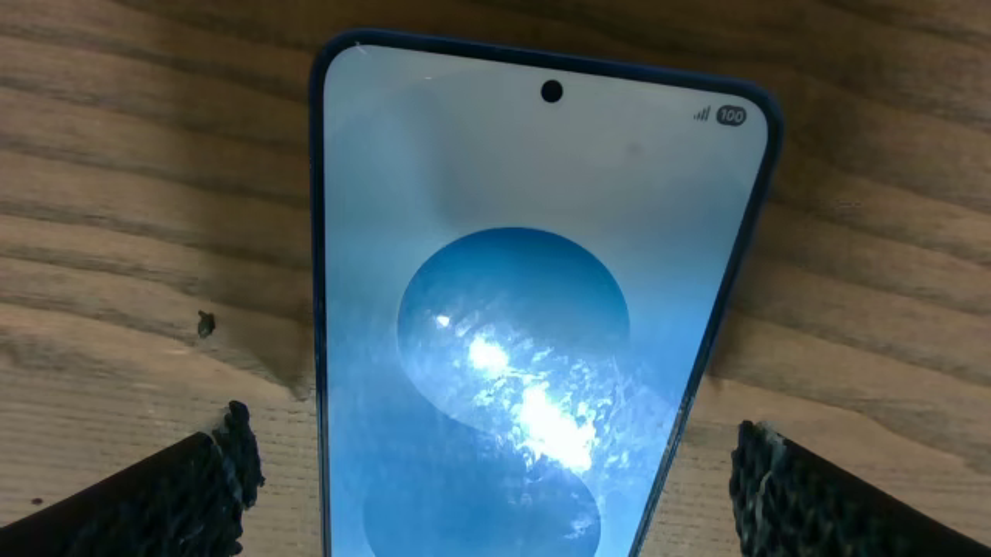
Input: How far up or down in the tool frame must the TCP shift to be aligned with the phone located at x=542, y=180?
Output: 5.0 cm up
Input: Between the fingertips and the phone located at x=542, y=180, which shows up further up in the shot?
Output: the phone located at x=542, y=180
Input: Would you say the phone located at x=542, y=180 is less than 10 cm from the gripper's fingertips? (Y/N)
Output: Y
